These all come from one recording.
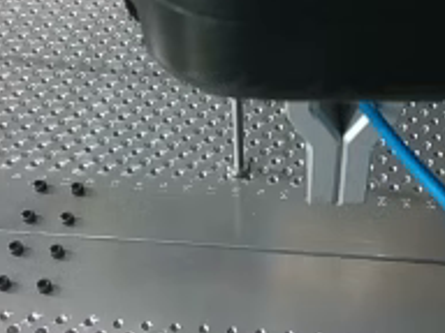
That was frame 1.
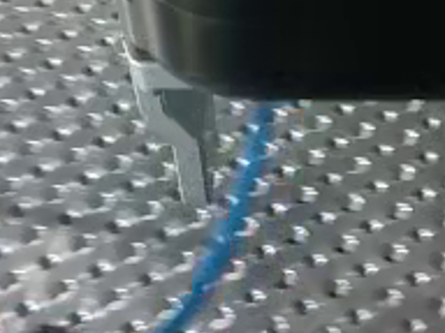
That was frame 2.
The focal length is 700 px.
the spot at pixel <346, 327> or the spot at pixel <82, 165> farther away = spot at pixel <82, 165>
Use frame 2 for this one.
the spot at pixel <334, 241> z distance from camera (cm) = 28
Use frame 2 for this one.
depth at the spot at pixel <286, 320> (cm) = 26
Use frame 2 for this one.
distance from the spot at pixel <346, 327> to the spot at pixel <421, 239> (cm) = 5
